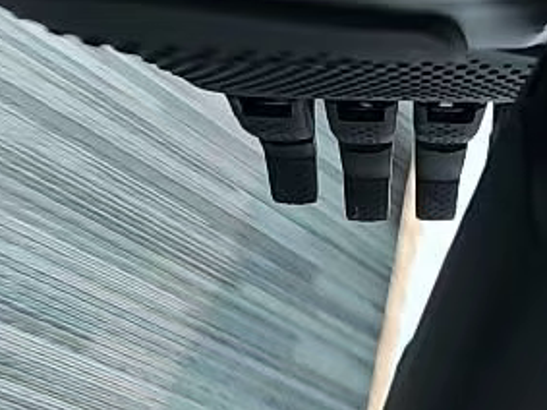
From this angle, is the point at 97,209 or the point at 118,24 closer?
the point at 118,24

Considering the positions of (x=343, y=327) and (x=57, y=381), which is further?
(x=343, y=327)

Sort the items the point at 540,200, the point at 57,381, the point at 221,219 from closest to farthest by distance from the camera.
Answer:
the point at 540,200 < the point at 57,381 < the point at 221,219

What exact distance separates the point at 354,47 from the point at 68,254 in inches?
26.48

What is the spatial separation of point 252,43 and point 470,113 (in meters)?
0.071

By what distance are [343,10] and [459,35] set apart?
0.041ft

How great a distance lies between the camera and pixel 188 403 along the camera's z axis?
0.698 metres

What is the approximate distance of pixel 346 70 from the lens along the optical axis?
7.9 centimetres

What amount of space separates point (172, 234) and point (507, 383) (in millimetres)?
724

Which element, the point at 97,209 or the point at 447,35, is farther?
the point at 97,209

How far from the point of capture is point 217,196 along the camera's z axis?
0.818 meters

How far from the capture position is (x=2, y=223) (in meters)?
0.680

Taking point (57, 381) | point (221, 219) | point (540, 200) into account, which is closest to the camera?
point (540, 200)

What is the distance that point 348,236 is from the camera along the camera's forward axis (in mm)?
908

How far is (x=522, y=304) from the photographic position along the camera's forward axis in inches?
2.14

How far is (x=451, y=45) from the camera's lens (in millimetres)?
62

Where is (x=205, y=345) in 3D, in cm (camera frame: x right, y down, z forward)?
(-7.6, 16.7, 73.5)

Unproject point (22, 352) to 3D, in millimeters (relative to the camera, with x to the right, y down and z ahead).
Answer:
(-235, 144, 644)

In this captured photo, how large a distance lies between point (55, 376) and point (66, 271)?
0.108 m

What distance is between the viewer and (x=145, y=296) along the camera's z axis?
722 millimetres

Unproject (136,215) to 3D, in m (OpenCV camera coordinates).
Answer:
(-0.155, 0.013, 0.753)

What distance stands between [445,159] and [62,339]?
0.597 meters

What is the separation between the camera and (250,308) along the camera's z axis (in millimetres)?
782
